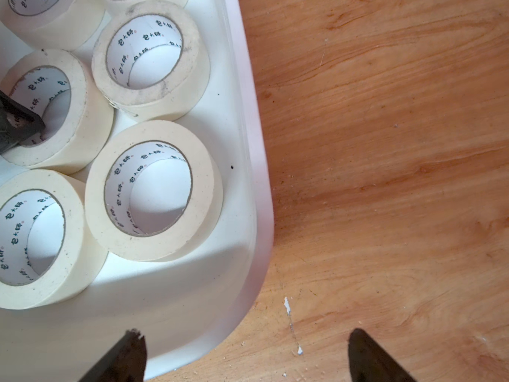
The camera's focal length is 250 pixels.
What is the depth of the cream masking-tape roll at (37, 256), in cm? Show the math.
Actual span ≈ 10.1 cm
Edges: (10, 180), (52, 302)
Apparent span = √((52 - 10)² + (302 - 180)²) = 129 px
Distance = focal length × actual span / apparent span = 250 × 10.1 / 129 = 19.6 cm
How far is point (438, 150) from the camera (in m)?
0.226
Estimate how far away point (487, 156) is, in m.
0.222
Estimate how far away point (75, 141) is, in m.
0.208
